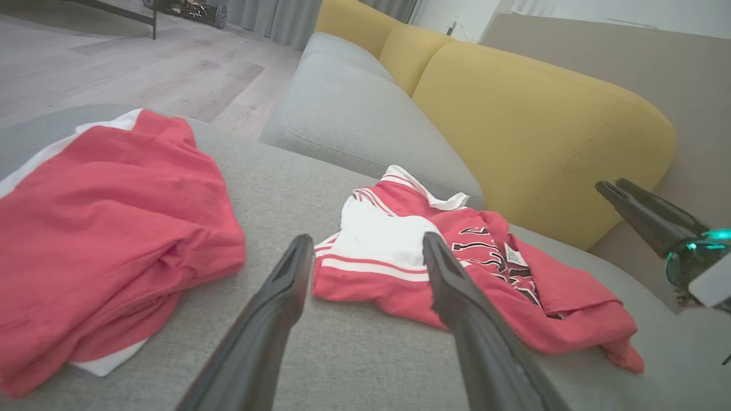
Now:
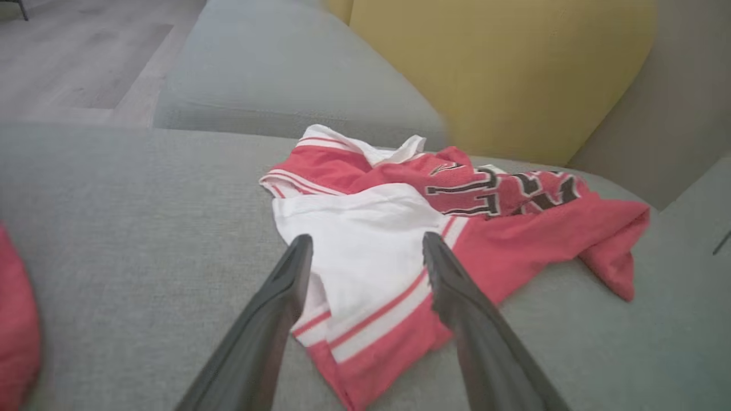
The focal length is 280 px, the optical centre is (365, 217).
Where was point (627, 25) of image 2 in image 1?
[648, 143]
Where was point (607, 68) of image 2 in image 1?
[629, 174]
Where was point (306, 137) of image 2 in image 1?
[388, 174]
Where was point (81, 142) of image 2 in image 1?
[243, 145]
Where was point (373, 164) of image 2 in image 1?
[431, 205]
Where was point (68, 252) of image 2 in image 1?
[250, 206]
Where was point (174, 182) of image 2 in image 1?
[303, 184]
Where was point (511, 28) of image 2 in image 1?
[550, 129]
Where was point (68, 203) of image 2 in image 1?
[245, 179]
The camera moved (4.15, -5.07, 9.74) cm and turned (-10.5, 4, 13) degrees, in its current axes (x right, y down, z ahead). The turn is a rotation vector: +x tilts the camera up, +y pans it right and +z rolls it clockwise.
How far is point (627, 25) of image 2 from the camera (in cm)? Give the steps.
Match in image 1: (648, 143)
Lens distortion: too large to triangulate
Depth by eye ≈ 46.3 cm
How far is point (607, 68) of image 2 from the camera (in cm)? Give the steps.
Match in image 1: (629, 174)
Lens distortion: too large to triangulate
Depth by eye ≈ 50.7 cm
